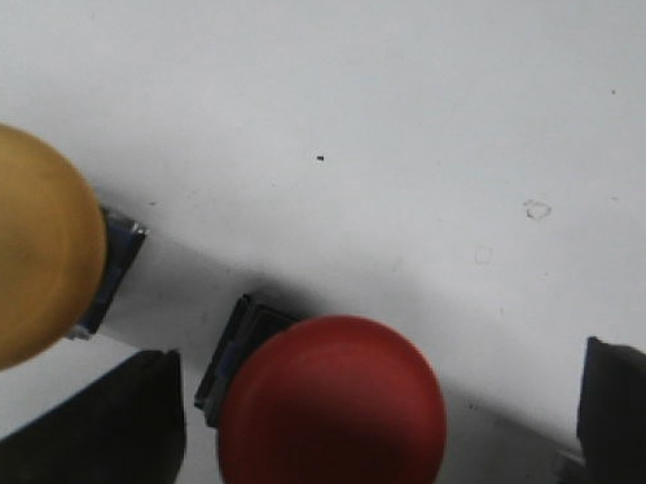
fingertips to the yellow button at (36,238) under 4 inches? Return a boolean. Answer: true
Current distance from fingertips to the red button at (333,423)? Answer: It's 0.6 inches.
